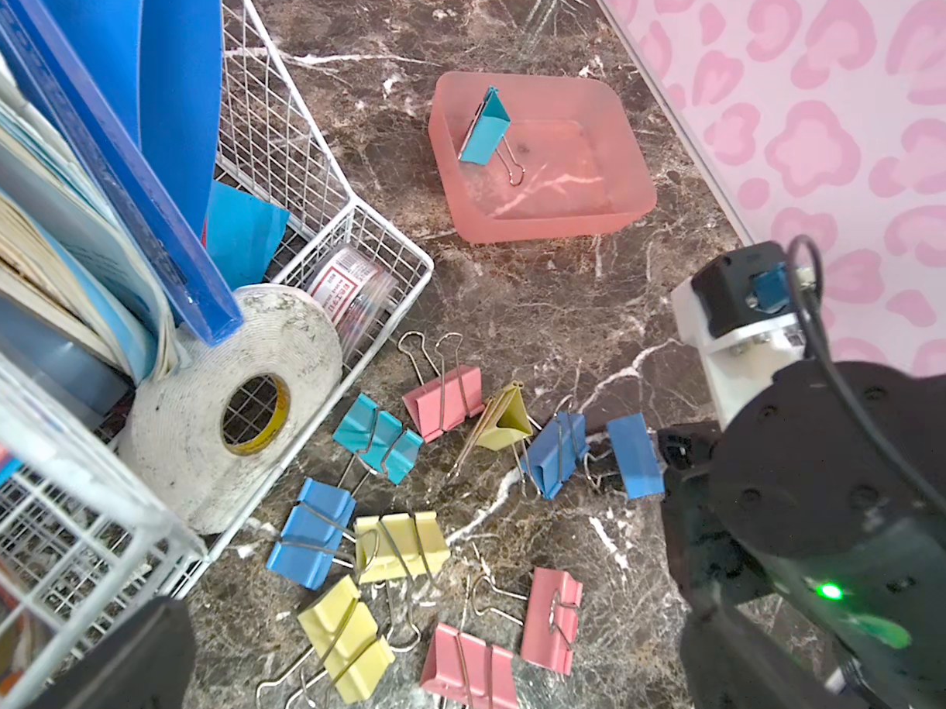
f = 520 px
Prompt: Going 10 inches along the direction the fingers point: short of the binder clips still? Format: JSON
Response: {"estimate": false}

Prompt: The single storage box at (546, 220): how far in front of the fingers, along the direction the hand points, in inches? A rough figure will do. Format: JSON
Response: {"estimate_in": 14}

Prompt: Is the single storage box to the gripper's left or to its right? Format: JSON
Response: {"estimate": "right"}

